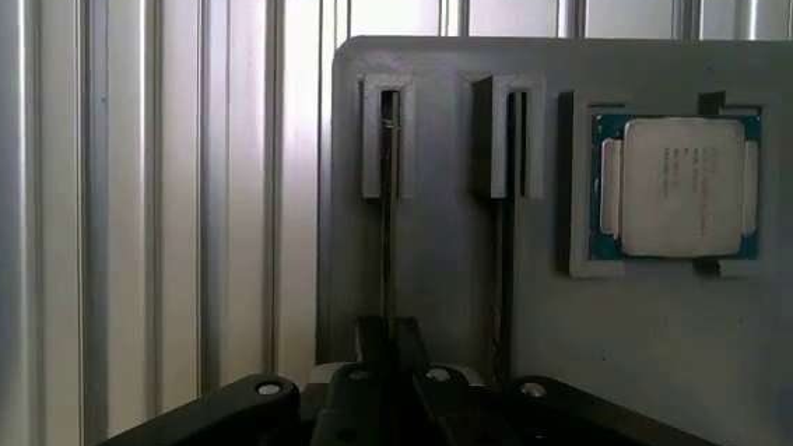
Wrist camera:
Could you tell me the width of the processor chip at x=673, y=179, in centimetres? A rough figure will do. 5
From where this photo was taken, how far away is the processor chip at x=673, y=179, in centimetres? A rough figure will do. 17
